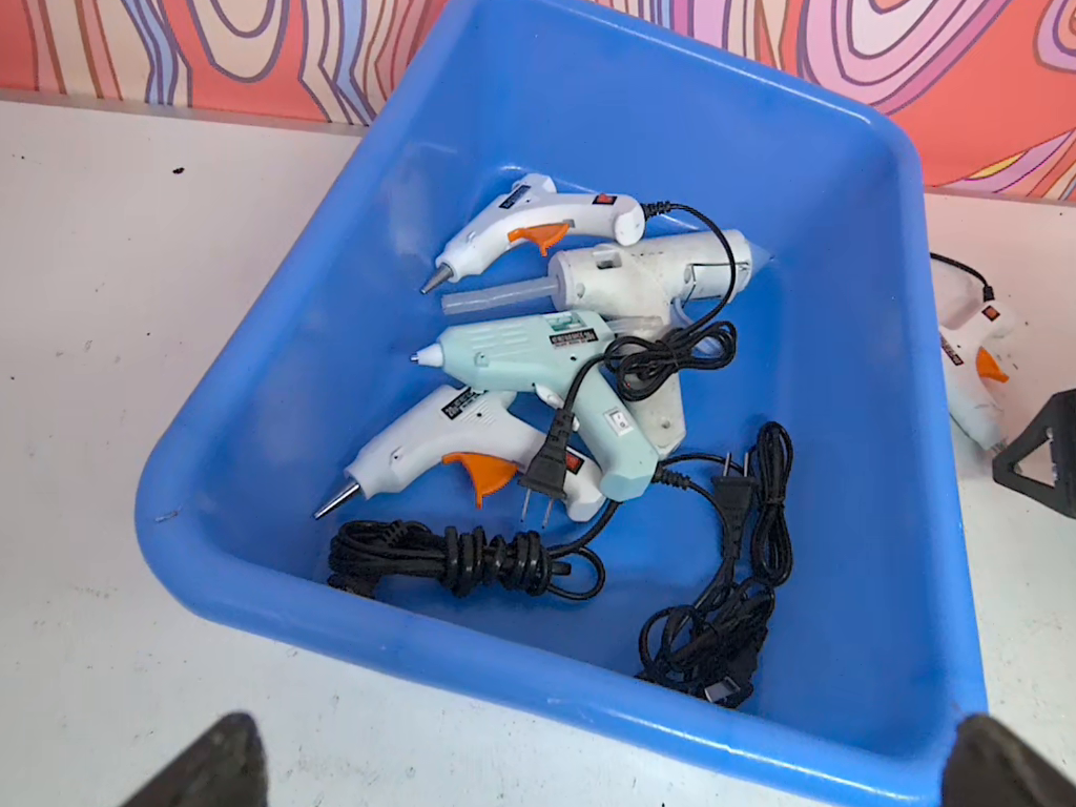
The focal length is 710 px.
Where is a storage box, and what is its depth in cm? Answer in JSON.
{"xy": [544, 84], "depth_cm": 48.5}
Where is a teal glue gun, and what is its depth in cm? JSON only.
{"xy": [530, 351], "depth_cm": 39.0}
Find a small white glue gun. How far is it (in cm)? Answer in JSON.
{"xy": [537, 215], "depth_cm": 47.4}
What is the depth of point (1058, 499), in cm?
41.7
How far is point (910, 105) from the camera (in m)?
0.630
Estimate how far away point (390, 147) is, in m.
0.352
